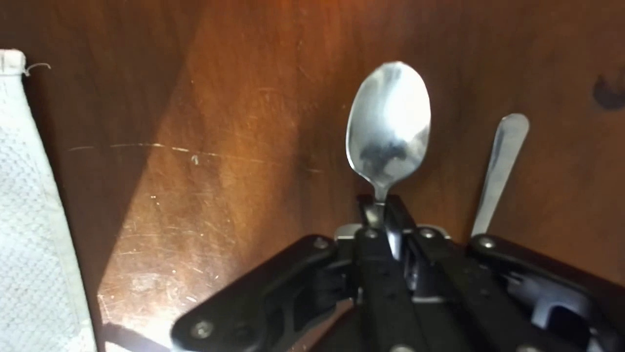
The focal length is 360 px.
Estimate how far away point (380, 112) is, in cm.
14.9
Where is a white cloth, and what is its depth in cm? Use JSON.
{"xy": [44, 312], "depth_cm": 21.3}
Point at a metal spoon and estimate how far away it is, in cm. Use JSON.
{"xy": [513, 128], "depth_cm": 16.7}
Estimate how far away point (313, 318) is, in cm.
11.7
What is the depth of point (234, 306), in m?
0.091
